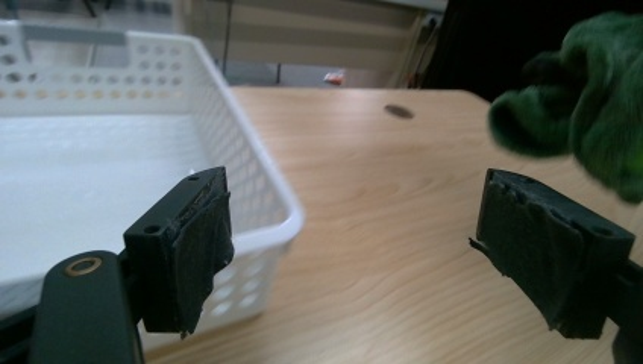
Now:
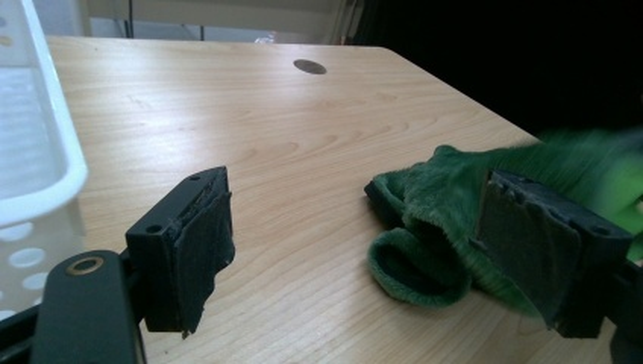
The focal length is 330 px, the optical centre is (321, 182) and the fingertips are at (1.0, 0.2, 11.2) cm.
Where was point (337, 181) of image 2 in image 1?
[437, 221]
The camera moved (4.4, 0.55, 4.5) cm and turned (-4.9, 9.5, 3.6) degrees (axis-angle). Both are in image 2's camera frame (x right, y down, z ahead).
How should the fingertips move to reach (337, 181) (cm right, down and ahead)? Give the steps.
Same point in image 1: (437, 221)
Lens distortion: small
Without the rotation = (437, 221) rotated by (4.9, -9.5, -3.6) degrees = (379, 186)
Parallax in x = 379 - 337 = 42 px
Pixels from centre = 379 - 321 = 58 px
Depth = (focal length · move right - pixels from centre · move ahead) / parallax = (330 · 4.4 - 58 · 4.5) / 42 = (1452 - 261) / 42 = 1191 / 42 = 28.4 cm
Right of the camera = (x - centre x) · depth / focal length = (337 - 321) · 28.4 / 330 = 1.4 cm
Down from the camera = (y - centre y) · depth / focal length = (181 - 182) · 28.4 / 330 = -0.1 cm
From the fingertips = (right, down, depth) - fingertips = (1.4, -0.1, 28.4) - (1.0, 0.2, 11.2) = (0.4, -0.3, 17.2) cm
Would the fingertips close on that exact spot? no
